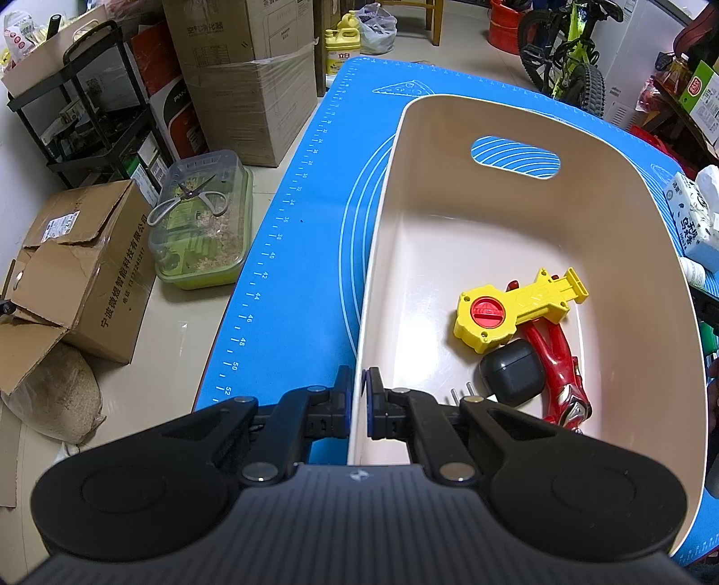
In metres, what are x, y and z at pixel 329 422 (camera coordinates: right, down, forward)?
(-0.010, 0.040, 0.099)

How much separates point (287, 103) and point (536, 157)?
2.507ft

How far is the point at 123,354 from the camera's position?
0.637 metres

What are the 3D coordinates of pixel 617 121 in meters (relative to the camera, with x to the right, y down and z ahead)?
(1.159, -0.779, 1.032)

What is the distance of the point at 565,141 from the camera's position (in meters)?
0.213

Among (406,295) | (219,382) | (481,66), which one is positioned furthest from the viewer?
(481,66)

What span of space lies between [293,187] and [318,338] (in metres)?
0.158

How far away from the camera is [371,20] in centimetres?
122.5

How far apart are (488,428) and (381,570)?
4.8cm

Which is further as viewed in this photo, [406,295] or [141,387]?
[141,387]

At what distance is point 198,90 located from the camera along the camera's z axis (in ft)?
2.363

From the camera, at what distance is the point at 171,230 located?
672 millimetres

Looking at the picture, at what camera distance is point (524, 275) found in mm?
275

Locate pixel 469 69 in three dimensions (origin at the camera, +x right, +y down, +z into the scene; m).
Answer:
(0.541, -1.114, 1.335)

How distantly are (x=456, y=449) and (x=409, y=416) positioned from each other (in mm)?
28

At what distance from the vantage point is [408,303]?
0.259m

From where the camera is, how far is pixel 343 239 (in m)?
0.288

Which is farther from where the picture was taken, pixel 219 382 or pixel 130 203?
pixel 130 203

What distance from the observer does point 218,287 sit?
0.768 m

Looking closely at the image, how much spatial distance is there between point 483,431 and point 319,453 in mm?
166

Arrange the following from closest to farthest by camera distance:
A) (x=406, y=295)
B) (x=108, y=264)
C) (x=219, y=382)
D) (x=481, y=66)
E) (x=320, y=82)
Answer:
(x=219, y=382), (x=406, y=295), (x=108, y=264), (x=320, y=82), (x=481, y=66)

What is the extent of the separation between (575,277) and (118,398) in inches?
35.33

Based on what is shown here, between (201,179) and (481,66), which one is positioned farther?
(481,66)
